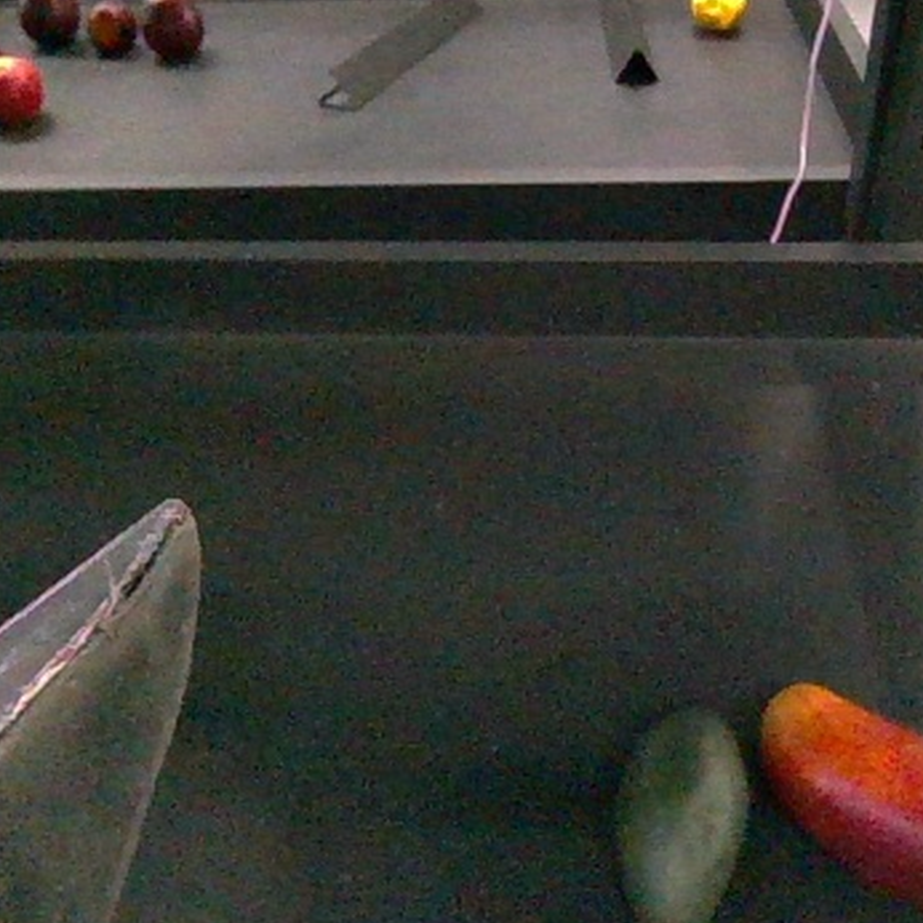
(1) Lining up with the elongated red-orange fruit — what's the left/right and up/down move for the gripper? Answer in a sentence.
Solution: I'd say 13.6 cm right and 34.4 cm down.
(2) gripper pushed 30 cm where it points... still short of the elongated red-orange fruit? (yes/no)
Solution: no
